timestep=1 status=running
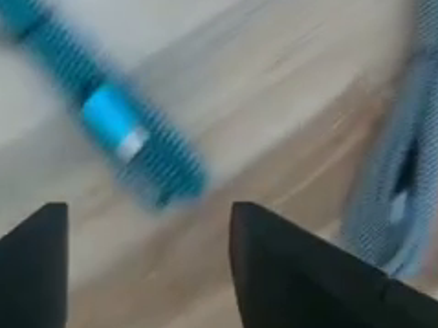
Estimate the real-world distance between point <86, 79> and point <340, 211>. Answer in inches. They're about 4 inches apart.
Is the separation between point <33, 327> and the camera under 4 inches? yes
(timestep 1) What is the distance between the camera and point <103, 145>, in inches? Its depth is about 8 inches.
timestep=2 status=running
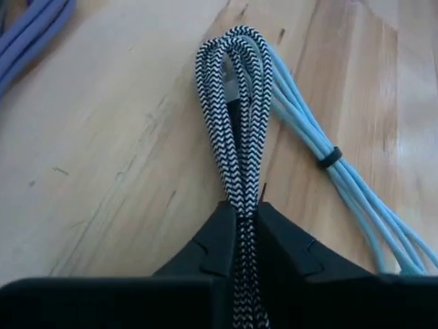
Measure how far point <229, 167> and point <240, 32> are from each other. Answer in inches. Best guess: 2 inches.
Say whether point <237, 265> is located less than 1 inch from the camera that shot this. no
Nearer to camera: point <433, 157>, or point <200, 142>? Pretty sure it's point <200, 142>.
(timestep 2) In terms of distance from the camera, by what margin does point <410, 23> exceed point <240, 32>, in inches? I'd say 4 inches.
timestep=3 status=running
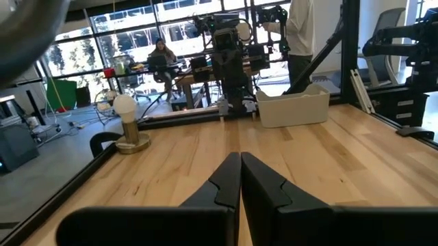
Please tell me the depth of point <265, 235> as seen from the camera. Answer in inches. It's 3 inches away.
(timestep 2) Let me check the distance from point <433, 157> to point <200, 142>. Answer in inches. Around 5 inches.
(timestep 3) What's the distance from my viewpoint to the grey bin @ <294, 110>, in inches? 24 inches, roughly.
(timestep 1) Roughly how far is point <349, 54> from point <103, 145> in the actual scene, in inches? Somewhere around 4 inches.
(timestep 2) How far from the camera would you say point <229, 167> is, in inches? Estimated at 4 inches.
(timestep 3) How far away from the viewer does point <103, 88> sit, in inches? Estimated at 177 inches.
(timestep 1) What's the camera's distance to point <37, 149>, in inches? The camera is 8 inches from point <37, 149>.
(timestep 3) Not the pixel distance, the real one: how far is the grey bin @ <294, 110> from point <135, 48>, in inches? They're about 173 inches apart.
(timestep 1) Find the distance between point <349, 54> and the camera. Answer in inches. Approximately 9 inches.
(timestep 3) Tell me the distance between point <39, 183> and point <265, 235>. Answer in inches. approx 122 inches
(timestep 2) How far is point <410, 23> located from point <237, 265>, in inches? Somewhere around 9 inches.
